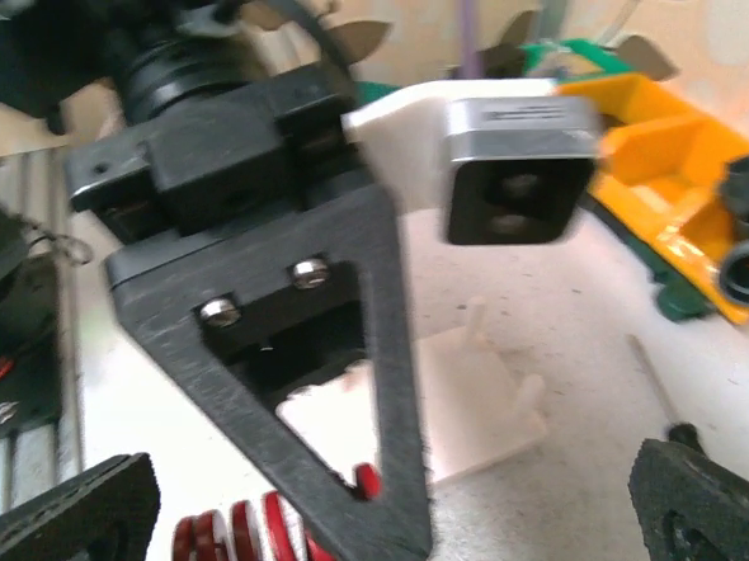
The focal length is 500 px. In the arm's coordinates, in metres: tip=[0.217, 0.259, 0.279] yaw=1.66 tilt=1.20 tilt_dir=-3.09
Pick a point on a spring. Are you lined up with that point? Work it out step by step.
Spring: at (208, 555)
Going straight down, the gripper lands at: (383, 489)
Error right in the image ≈ -0.039 m
Error up in the image ≈ -0.008 m
Image right, in the arm's axes = (cos(yaw), sin(yaw)) = (cos(1.66), sin(1.66)) = (-0.089, 0.996)
Image up, in the arm's axes = (-sin(yaw), cos(yaw)) = (-0.996, -0.089)
Move = error right × image right + error up × image up = -0.039 × (-0.089, 0.996) + (-0.008) × (-0.996, -0.089) = (0.011, -0.038) m
New position = tip + move = (0.217, 0.259) + (0.011, -0.038) = (0.228, 0.221) m
Distance to move = √(0.011² + (-0.038)²) = 0.040 m
Lined up (within 0.02 m)? 0.040 ≥ 0.02, so no
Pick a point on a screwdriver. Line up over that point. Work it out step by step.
Screwdriver: at (682, 432)
Going straight down, the gripper lands at: (383, 489)
Error right in the image ≈ 0.246 m
Error up in the image ≈ 0.142 m
Image right, in the arm's axes = (cos(yaw), sin(yaw)) = (cos(1.66), sin(1.66)) = (-0.089, 0.996)
Image up, in the arm's axes = (-sin(yaw), cos(yaw)) = (-0.996, -0.089)
Move = error right × image right + error up × image up = 0.246 × (-0.089, 0.996) + 0.142 × (-0.996, -0.089) = (-0.163, 0.232) m
New position = tip + move = (0.217, 0.259) + (-0.163, 0.232) = (0.054, 0.491) m
Distance to move = √((-0.163)² + 0.232²) = 0.284 m
Lined up before moving (within 0.02 m)? 0.284 ≥ 0.02, so no
